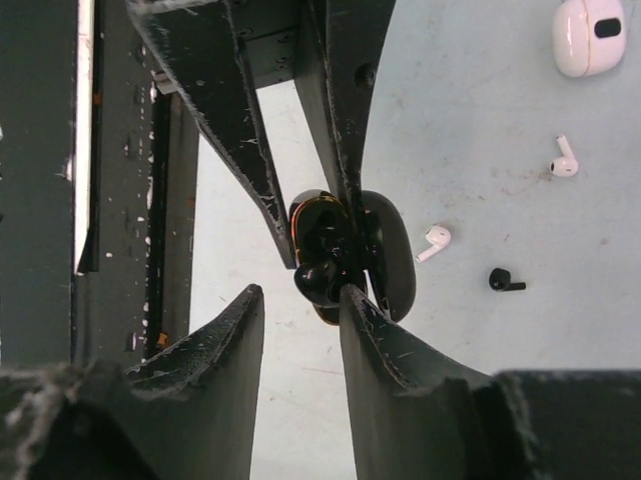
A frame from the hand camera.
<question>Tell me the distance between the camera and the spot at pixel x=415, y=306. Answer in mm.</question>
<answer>346</answer>
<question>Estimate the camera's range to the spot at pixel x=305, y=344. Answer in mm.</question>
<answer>348</answer>
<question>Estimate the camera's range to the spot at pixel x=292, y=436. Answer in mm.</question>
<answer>359</answer>
